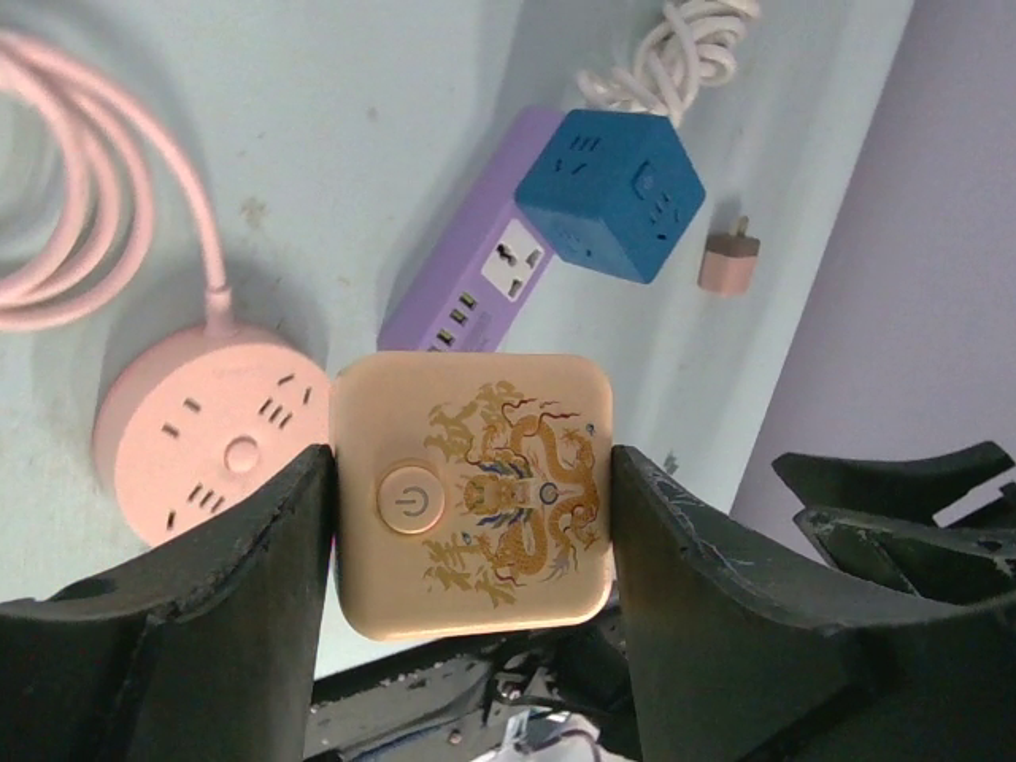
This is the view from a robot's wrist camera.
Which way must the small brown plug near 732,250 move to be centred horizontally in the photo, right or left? Left.
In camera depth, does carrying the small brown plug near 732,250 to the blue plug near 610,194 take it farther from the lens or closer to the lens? Closer.
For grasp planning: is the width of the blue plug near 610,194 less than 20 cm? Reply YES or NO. YES.
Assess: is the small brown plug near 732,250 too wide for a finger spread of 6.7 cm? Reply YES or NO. NO.
